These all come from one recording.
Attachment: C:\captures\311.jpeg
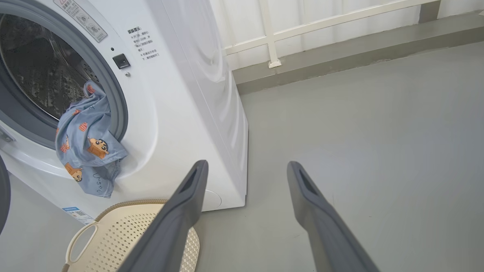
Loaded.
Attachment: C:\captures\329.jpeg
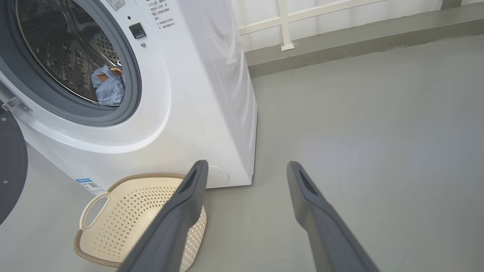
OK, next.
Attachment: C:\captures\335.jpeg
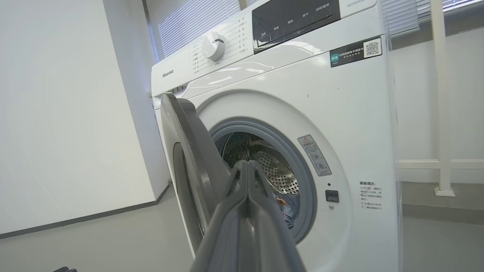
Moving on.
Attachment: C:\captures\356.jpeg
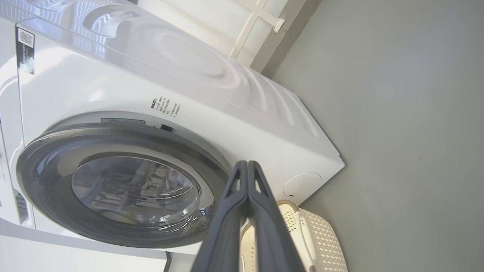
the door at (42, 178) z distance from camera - 0.347 meters
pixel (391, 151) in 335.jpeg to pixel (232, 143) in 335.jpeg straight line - 0.295 meters
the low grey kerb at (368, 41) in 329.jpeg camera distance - 0.834 meters
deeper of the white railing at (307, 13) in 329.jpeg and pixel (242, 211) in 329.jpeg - The white railing at (307, 13) in 329.jpeg
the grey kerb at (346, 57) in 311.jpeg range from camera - 0.874 meters
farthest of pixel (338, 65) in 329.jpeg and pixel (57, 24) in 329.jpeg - Pixel (338, 65) in 329.jpeg
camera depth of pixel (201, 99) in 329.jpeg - 0.366 meters
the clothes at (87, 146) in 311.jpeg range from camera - 0.402 meters
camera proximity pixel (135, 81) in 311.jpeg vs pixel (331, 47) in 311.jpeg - Pixel (135, 81) in 311.jpeg
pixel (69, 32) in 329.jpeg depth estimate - 0.535 meters
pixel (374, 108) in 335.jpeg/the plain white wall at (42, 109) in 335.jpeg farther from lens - The plain white wall at (42, 109) in 335.jpeg
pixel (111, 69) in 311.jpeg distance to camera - 0.323 meters
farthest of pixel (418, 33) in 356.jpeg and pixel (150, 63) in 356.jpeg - Pixel (418, 33) in 356.jpeg
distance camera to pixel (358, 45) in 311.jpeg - 0.919 meters
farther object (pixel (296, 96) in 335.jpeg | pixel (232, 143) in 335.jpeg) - Pixel (232, 143) in 335.jpeg
